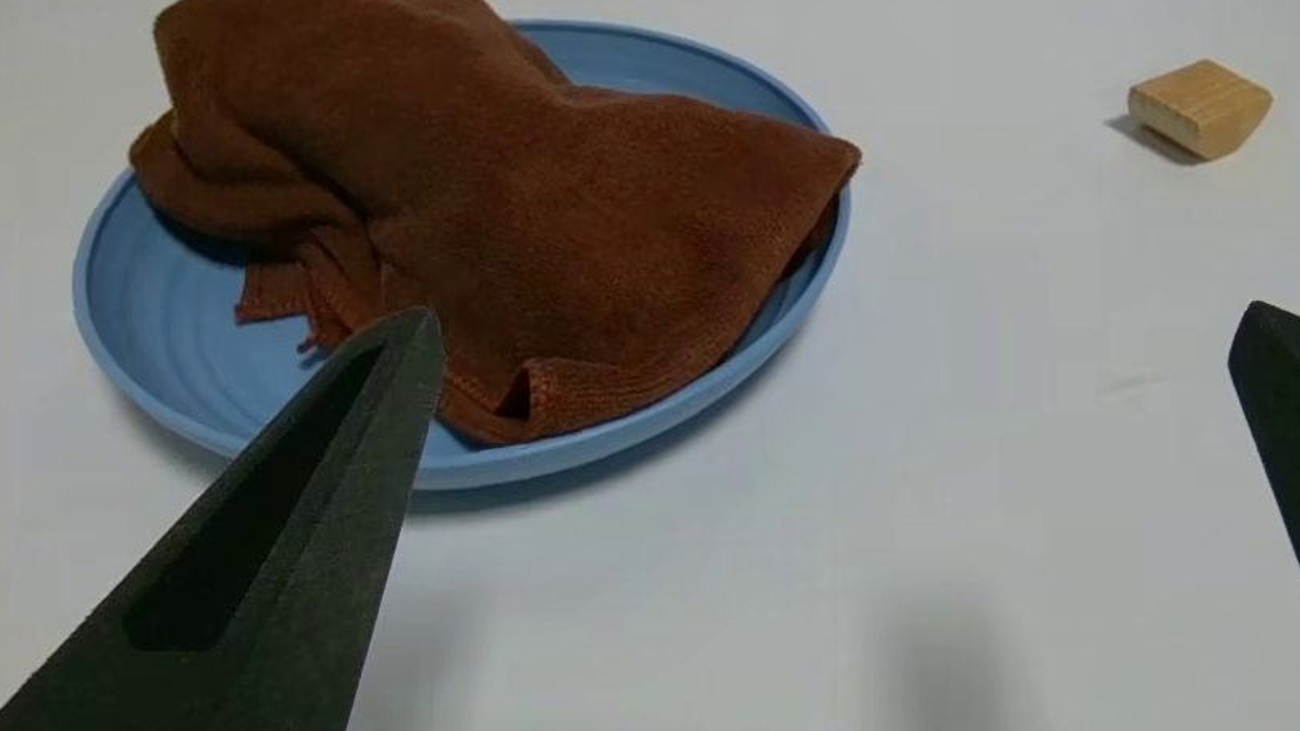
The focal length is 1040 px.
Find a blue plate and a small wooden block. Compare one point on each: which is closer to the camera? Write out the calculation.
Blue plate: at (160, 311), depth ≈ 26.7 cm
Small wooden block: at (1200, 106), depth ≈ 33.0 cm
Comparison: 26.7 < 33.0
Answer: blue plate
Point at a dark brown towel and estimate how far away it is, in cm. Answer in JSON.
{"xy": [478, 176], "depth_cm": 23.9}
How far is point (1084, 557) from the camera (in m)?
0.23
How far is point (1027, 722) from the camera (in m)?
0.20
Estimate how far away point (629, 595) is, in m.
0.22
